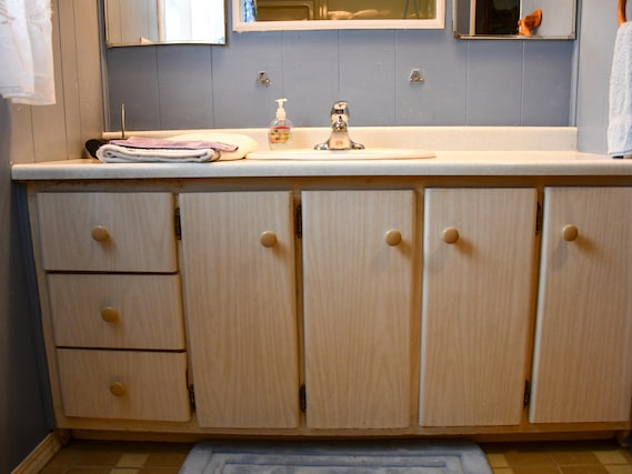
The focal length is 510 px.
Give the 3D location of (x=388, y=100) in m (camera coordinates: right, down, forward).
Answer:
(0.22, -0.41, 1.51)

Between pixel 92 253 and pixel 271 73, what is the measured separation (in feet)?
2.44

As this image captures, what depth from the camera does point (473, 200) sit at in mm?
1055

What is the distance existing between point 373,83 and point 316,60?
0.18 meters

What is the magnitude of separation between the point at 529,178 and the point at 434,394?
522 mm

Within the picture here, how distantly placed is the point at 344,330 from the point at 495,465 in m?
0.49

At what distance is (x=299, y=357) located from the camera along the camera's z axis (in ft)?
3.79

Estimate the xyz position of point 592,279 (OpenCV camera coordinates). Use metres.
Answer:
(0.60, 0.09, 1.08)

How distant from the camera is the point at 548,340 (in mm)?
1114

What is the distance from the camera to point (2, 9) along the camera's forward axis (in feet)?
3.15

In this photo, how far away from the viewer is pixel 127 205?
1099mm

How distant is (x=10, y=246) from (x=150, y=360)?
0.39 m

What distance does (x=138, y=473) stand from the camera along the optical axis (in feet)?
3.88

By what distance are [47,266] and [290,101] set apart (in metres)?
0.80

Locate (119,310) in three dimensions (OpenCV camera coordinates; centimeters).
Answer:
(-44, 16, 115)

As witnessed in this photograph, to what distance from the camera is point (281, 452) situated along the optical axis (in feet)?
4.01

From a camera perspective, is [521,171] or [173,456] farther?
[173,456]

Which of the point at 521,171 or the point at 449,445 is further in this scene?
the point at 449,445

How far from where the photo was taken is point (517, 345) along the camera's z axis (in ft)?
3.67

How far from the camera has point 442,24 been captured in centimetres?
146
